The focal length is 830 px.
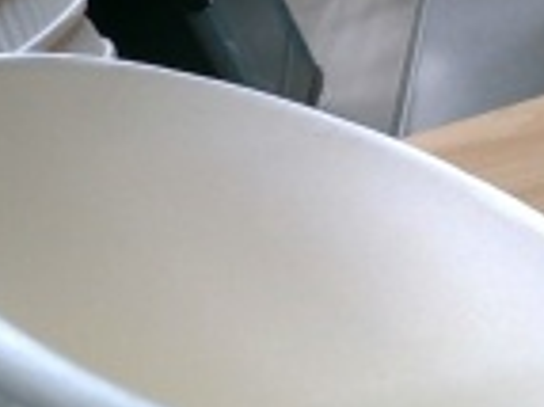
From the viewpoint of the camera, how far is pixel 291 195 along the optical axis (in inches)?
3.93

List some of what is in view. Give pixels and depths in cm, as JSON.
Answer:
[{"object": "cup", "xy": [256, 329], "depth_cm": 9.9}]

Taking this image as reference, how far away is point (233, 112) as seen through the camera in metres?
0.10

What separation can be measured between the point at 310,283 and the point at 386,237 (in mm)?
10

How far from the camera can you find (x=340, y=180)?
0.10 meters

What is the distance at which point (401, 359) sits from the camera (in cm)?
9.6

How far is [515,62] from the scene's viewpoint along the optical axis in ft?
6.45

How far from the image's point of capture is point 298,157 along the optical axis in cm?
10.0

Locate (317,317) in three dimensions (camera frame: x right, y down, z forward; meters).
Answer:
(0.005, 0.013, 0.099)

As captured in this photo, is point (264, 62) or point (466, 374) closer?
point (466, 374)

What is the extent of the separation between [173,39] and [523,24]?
38.93 inches

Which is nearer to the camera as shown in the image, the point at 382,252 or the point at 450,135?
the point at 382,252

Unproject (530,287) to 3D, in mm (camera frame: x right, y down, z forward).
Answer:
(26, 8, 90)

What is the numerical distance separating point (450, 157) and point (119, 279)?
0.39 metres

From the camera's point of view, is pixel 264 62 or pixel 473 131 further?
pixel 264 62

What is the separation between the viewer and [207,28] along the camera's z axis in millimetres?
1588

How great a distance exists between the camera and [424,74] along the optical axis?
84.09 inches

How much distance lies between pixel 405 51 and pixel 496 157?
190.9 cm
